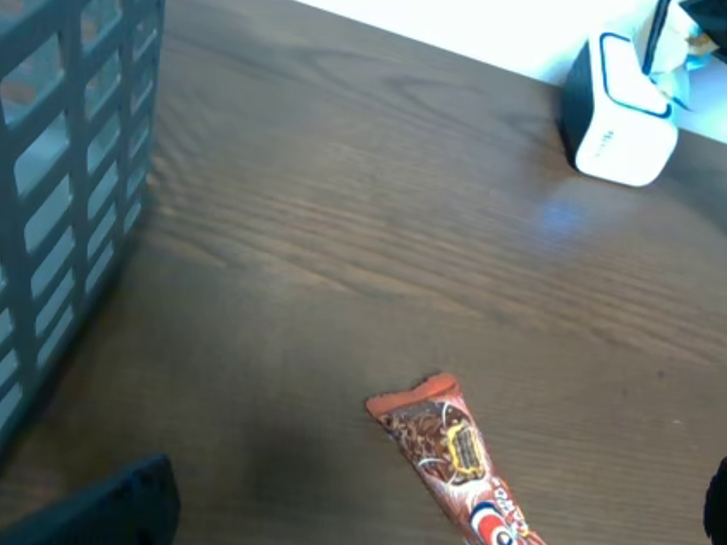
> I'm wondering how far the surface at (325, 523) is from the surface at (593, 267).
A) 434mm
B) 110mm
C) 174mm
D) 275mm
D
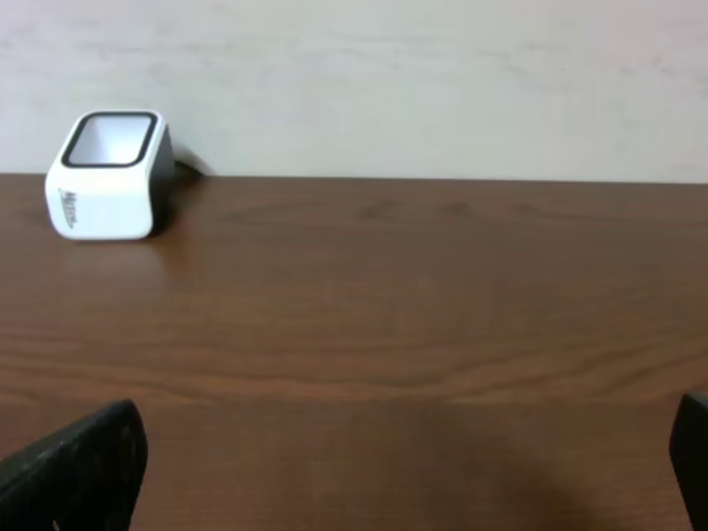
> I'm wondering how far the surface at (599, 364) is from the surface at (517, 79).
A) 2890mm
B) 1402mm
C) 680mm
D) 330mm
D
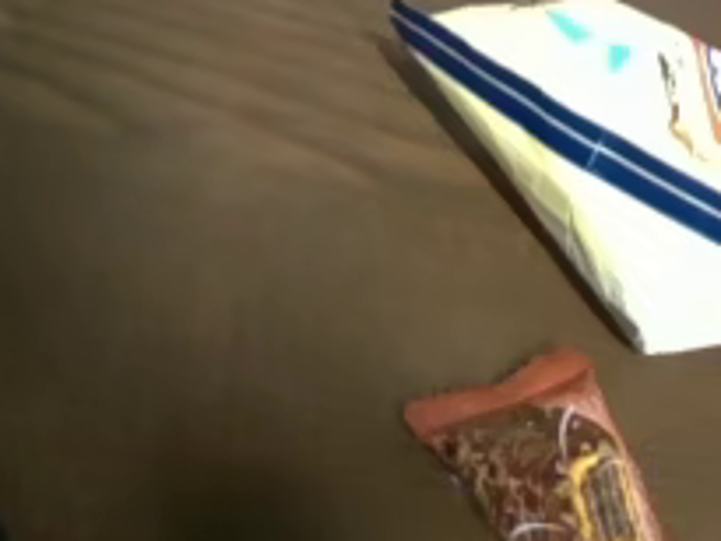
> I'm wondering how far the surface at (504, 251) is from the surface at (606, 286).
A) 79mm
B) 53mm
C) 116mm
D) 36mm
D
